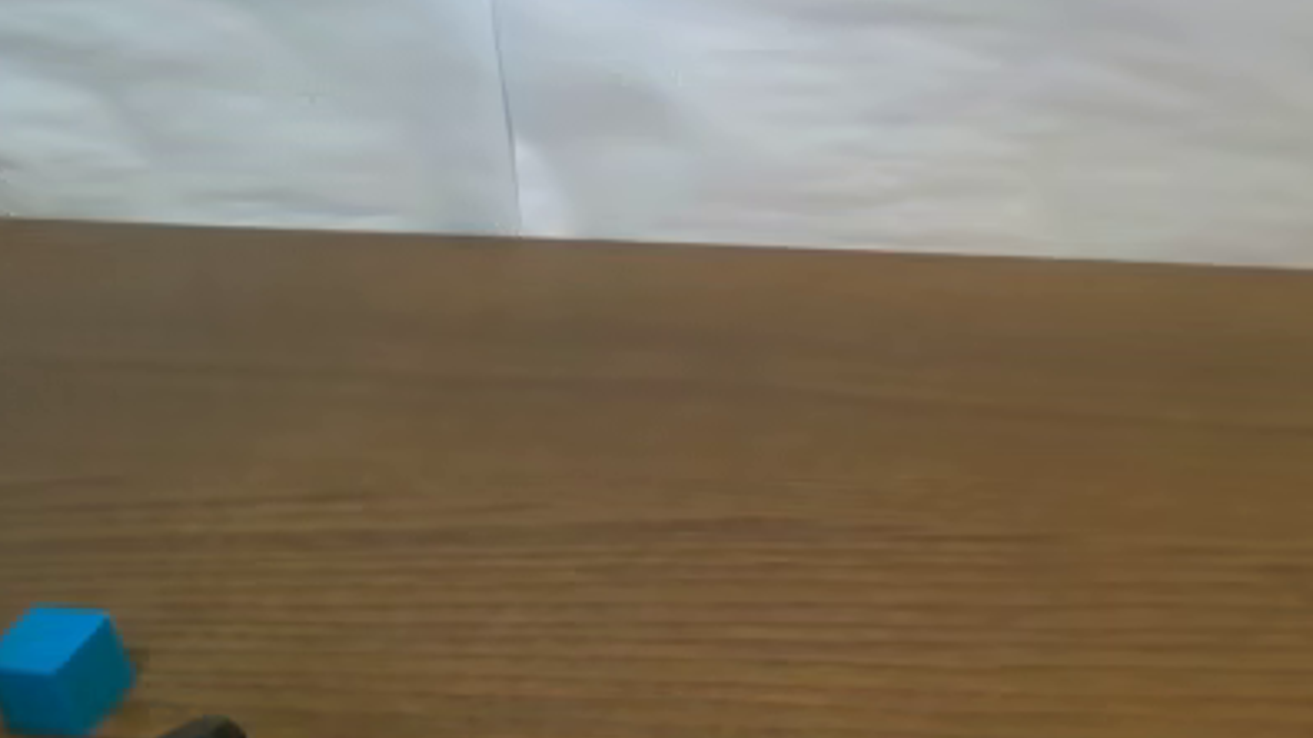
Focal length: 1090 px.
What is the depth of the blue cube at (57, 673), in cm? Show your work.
Actual size ≈ 4.2 cm
Edge pixels: (27, 613), (88, 735)
Size in pixels = √((88 - 27)² + (735 - 613)²) = 136 px
Depth = focal length × actual size / size in pixels = 1090 × 4.2 / 136 = 33.7 cm
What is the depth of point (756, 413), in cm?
48.4
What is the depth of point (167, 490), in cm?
43.6
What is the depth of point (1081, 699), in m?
0.340
